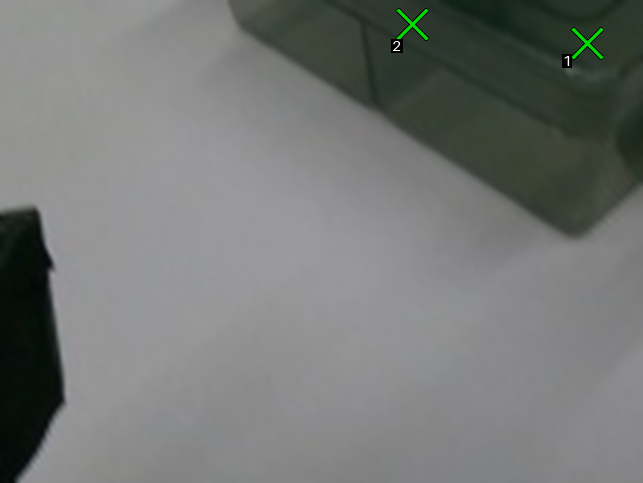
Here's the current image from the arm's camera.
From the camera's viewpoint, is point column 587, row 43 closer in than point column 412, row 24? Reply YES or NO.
YES
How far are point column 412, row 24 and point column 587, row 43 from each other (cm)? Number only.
3.8
